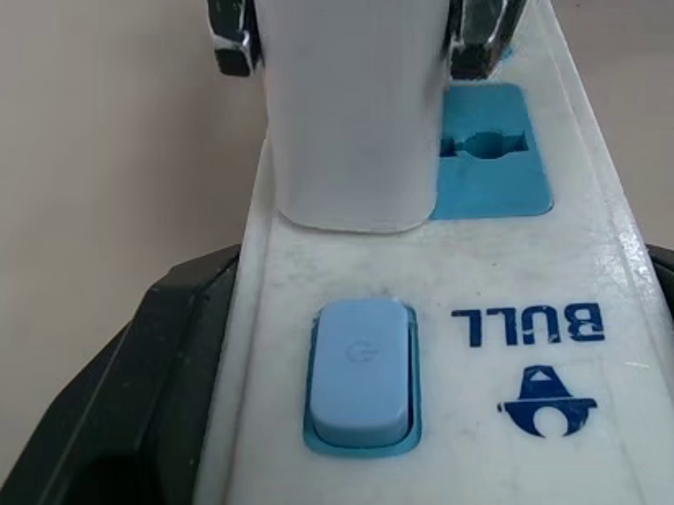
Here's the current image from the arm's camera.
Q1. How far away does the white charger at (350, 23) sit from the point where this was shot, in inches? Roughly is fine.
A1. 3 in.

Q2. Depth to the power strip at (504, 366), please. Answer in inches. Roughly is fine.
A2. 3 in.

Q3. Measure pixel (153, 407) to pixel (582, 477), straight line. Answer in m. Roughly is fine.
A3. 0.04 m.

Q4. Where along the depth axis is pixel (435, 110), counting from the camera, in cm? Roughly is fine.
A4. 8 cm.

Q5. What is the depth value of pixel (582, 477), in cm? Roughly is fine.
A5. 7 cm.

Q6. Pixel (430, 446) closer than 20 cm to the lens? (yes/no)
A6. Yes.

